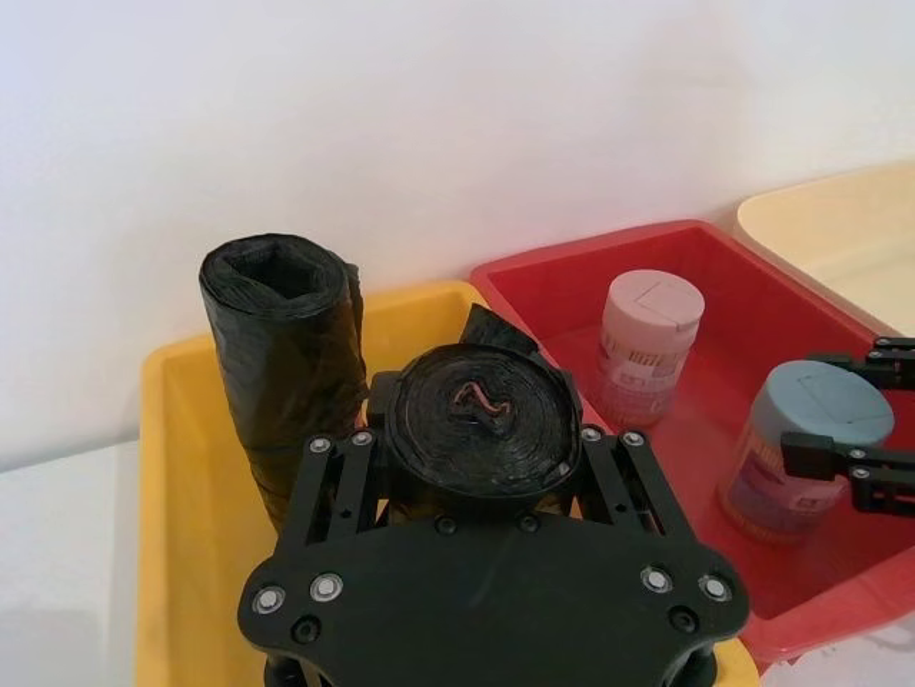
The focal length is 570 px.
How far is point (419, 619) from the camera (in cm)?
10.0
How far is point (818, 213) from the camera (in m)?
0.454
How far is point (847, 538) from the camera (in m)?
0.286
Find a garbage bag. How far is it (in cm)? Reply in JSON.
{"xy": [280, 296], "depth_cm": 17.2}
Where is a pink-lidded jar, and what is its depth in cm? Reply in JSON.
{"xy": [652, 311], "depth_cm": 29.9}
